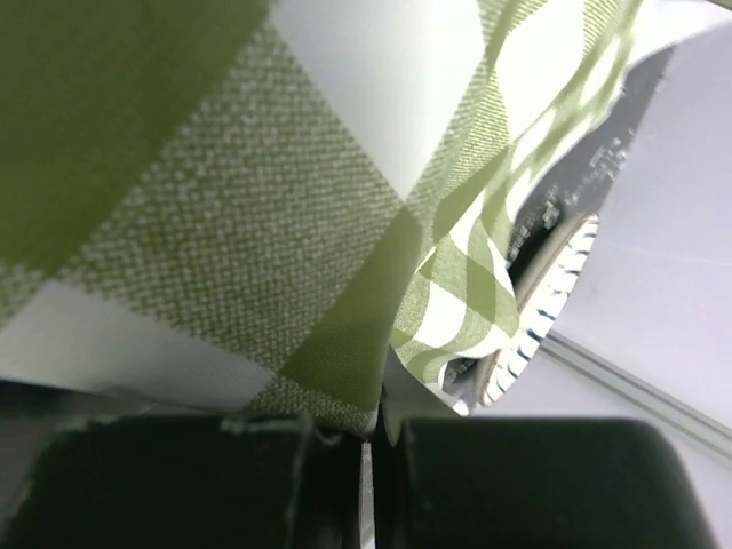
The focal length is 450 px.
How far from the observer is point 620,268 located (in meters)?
0.552

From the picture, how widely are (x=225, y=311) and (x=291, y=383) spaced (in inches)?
0.71

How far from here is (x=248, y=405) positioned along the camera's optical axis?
7.3 centimetres

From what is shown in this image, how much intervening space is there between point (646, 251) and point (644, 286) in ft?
0.159

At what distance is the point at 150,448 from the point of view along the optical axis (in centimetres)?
3.3

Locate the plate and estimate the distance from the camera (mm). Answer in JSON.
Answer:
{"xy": [550, 296], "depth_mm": 477}

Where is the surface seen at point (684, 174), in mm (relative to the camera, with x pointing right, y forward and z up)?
(327, 461, 109)

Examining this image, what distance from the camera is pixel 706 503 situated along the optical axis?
0.503 metres

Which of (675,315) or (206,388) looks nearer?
(206,388)

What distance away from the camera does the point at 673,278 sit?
0.517 m

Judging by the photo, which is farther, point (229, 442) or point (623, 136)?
point (623, 136)

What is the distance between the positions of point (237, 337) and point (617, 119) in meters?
0.403

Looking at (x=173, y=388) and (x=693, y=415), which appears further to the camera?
(x=693, y=415)

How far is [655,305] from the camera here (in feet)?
1.788

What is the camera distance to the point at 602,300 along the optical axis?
0.589 meters

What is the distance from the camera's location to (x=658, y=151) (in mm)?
467

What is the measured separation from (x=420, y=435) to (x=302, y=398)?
0.151 feet

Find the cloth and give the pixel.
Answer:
[228,206]

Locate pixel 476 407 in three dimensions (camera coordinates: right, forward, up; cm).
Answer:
(12.7, 53.8, -15.4)
